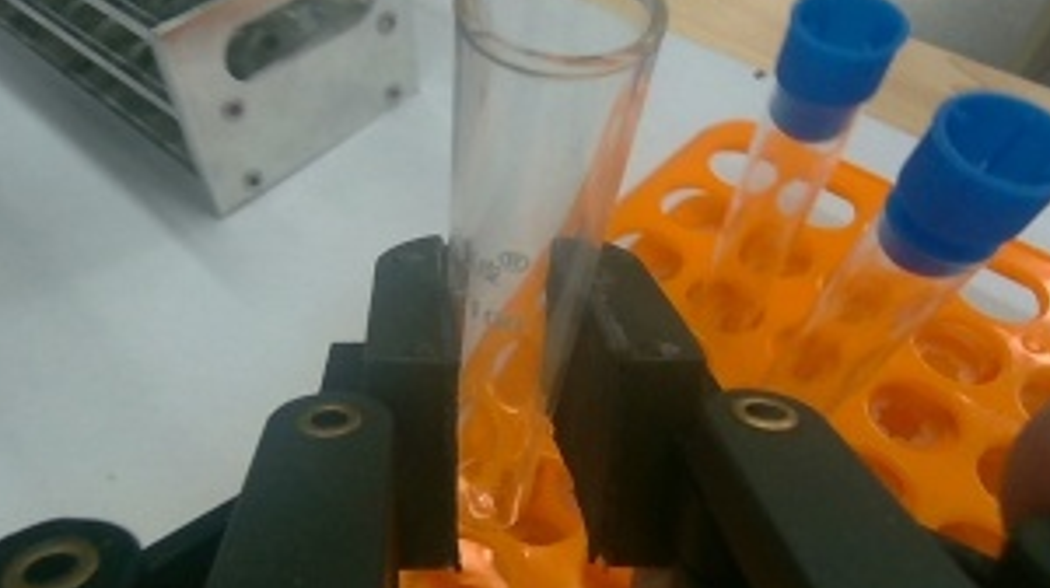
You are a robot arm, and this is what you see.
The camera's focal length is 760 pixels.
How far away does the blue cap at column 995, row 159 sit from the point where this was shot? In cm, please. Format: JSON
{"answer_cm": 9.1}
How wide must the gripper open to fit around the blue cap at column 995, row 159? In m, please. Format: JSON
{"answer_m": 0.016}
